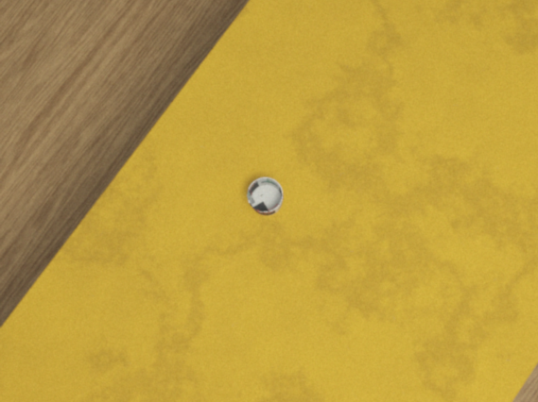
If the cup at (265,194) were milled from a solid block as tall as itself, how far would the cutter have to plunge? 1.5 in
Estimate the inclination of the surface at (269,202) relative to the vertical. 90°
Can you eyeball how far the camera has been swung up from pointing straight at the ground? 10°
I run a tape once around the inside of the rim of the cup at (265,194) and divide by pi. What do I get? 1.8 in
